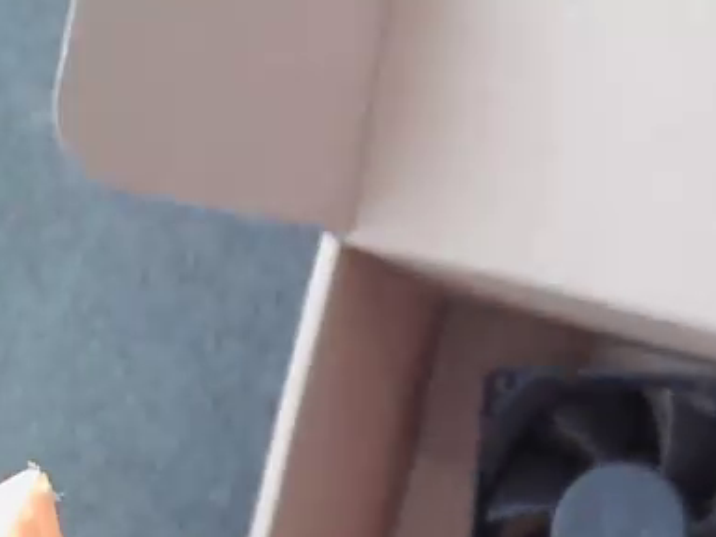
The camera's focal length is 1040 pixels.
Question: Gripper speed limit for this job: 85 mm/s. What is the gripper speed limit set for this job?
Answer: 85 mm/s

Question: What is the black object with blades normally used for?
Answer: It is used to move air, usually to cool electronics.

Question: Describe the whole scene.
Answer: An open cardboard box with its flaps folded out sits on a blue-grey surface. A black fan with a grey hub lies inside the box, partly cut off by the edge of the photo. A bit of something orange shows in the lower left corner.

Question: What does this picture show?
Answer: An open cardboard box on a blue-grey surface with a black fan inside it.

Question: At what distance from the camera does the cardboard box at (347, 489) appear?
Answer: 310 millimeters.

